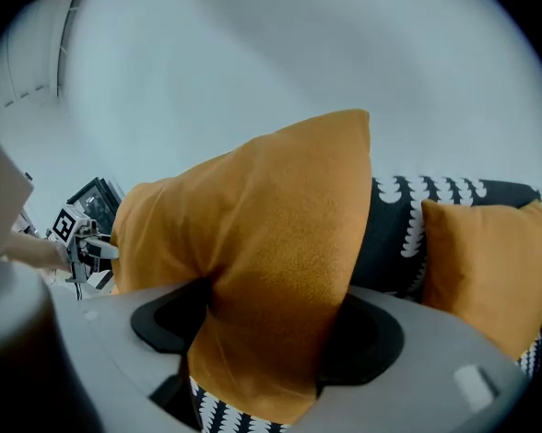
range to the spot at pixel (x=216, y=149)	348 millimetres
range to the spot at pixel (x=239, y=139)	314 millimetres
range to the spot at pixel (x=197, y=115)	299 millimetres
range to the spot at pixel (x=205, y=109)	283 millimetres
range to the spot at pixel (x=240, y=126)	293 millimetres
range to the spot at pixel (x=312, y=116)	239 millimetres
